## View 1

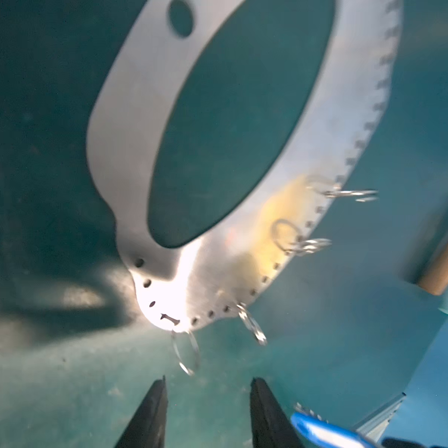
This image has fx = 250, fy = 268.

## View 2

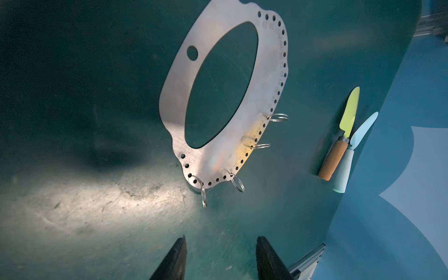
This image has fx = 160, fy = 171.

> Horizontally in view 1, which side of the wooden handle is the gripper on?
Left
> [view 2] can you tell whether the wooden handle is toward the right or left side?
Right
